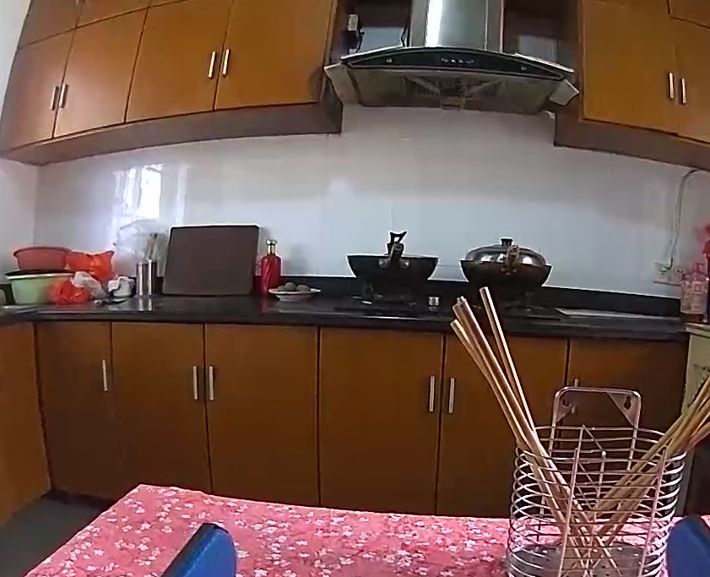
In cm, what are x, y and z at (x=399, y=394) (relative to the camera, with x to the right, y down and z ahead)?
(13.1, 31.4, 152.0)

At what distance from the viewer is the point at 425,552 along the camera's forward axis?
439 millimetres

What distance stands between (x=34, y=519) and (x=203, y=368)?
888 mm

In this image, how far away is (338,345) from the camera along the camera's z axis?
1543mm

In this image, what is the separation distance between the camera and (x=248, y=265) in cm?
208.9

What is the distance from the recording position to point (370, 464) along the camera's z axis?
1541mm

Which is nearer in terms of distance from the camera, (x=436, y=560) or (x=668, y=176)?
(x=436, y=560)

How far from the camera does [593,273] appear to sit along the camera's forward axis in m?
1.966

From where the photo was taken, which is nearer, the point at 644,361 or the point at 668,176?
the point at 644,361

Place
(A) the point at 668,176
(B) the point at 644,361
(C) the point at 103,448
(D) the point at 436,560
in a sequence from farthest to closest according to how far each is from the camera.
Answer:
1. (A) the point at 668,176
2. (C) the point at 103,448
3. (B) the point at 644,361
4. (D) the point at 436,560

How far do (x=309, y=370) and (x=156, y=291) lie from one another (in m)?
0.986

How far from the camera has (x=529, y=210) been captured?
6.570ft

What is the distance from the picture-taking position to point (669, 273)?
75.43 inches

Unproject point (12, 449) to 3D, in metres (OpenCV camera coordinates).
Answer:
(-1.277, 0.500, 1.529)

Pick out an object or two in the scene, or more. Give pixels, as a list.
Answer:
- wire utensil holder [594,536]

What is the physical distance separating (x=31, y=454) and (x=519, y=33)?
2.571 metres

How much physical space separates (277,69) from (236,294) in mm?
881

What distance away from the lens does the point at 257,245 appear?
2135 mm
